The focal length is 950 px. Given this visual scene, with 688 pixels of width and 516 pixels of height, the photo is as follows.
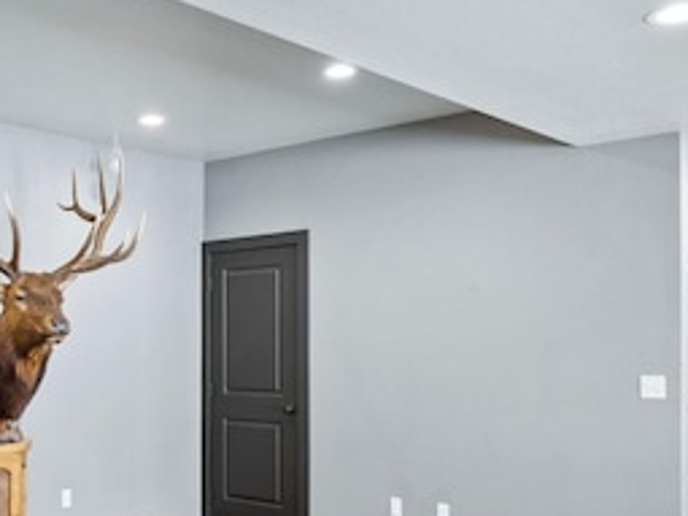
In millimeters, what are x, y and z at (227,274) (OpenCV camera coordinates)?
(-833, 117, 6734)

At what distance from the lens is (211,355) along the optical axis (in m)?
6.73

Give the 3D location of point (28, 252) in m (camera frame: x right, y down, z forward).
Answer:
(-1.90, -0.04, 5.51)

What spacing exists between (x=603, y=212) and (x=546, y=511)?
163cm

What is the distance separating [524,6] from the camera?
130 inches

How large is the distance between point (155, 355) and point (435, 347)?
1875 millimetres

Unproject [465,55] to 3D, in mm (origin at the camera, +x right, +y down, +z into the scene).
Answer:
(421, -734, 3738)

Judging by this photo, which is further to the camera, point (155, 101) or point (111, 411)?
point (111, 411)

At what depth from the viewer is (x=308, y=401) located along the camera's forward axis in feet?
20.6

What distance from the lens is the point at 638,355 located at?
17.1ft

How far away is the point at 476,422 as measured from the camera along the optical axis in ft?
18.5

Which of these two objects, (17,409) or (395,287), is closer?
(17,409)

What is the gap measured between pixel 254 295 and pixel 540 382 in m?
2.06

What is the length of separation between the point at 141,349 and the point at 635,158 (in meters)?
3.15

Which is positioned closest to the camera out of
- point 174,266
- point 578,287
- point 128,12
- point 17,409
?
point 128,12

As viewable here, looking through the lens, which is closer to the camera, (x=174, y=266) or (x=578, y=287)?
(x=578, y=287)

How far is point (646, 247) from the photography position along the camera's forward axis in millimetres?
5222

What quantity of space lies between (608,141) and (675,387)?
4.28 feet

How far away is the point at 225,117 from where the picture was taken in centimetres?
549

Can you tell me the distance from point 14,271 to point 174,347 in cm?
208

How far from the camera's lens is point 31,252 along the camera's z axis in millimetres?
5532

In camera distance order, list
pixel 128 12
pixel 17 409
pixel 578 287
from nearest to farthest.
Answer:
pixel 128 12 < pixel 17 409 < pixel 578 287

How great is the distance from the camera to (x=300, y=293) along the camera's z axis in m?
6.37
